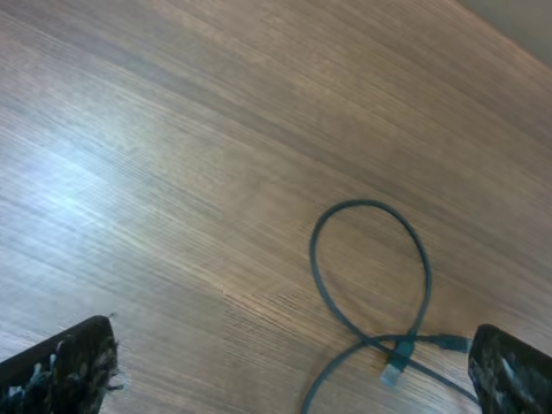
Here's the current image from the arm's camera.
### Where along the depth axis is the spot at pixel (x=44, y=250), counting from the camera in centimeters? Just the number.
26.3

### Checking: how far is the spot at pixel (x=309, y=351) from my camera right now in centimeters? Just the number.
28.7

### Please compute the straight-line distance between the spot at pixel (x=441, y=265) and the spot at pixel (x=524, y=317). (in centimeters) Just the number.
10.1

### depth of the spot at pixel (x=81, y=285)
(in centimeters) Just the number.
26.4

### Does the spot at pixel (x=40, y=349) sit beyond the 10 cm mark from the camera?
No.

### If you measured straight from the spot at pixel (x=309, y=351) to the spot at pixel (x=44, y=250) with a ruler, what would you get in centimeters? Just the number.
20.4

